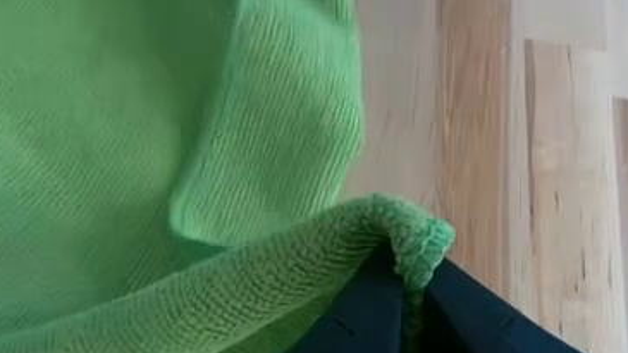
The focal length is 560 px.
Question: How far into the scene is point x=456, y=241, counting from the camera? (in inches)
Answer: 8.8 in from the camera.

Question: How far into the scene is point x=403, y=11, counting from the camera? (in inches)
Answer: 9.4 in from the camera.

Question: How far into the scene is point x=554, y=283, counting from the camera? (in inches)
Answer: 9.1 in from the camera.

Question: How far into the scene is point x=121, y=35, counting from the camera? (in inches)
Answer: 8.2 in from the camera.

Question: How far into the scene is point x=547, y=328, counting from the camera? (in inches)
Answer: 8.9 in from the camera.

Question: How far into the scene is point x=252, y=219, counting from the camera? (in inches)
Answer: 7.8 in from the camera.

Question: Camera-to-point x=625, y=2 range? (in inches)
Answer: I'd estimate 10.6 in.

